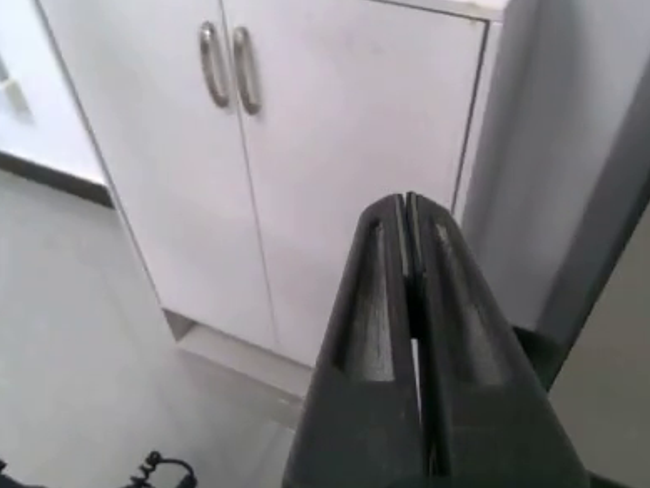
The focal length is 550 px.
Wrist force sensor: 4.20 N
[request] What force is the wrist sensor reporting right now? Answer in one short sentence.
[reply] The wrist sensor is reporting 4.20 N.
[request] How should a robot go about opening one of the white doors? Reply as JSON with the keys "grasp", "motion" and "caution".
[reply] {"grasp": "the metal handle", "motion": "pull gently outward and follow the door's swing", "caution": "keep the arm clear of the door's path"}
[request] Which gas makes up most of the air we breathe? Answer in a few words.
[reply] Nitrogen, at about 78%
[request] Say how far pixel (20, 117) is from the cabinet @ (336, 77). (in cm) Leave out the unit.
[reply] 120
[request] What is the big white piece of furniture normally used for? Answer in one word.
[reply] Storage
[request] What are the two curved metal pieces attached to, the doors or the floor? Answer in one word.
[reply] Doors
